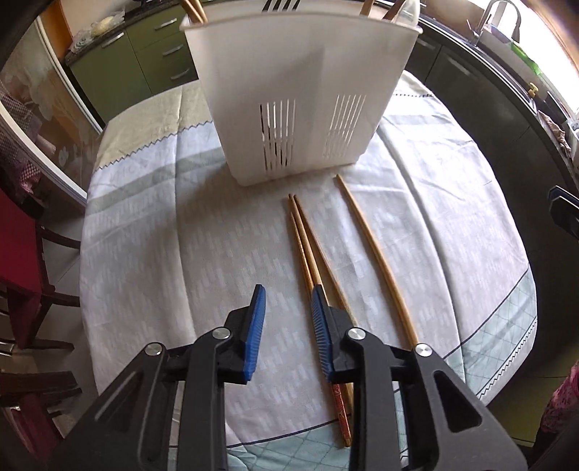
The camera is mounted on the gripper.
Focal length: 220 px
Is pixel (396, 214) nearer to the camera than pixel (408, 123), or the other way round?
Answer: Pixel (396, 214) is nearer the lens.
Quick one: depth of pixel (318, 83)?
Answer: That's 11.3cm.
ok so pixel (436, 83) and pixel (196, 337), which one is further away from the camera in this shot
Answer: Pixel (436, 83) is the farther one.
How far away does pixel (183, 107) sit from the point where this was shot?
Answer: Roughly 25.6cm from the viewpoint.
